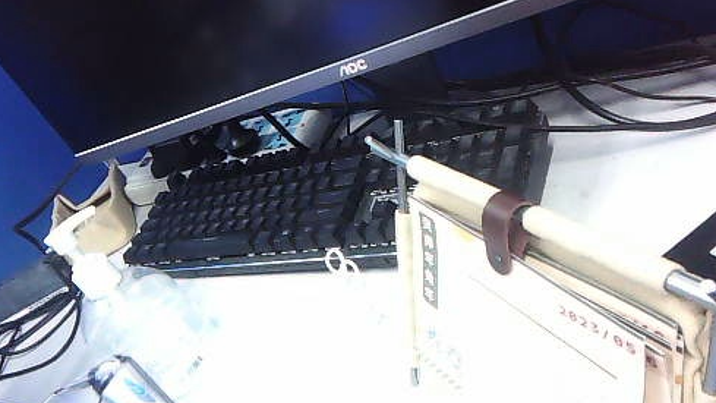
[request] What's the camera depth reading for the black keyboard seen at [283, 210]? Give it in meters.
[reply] The depth is 0.605 m.
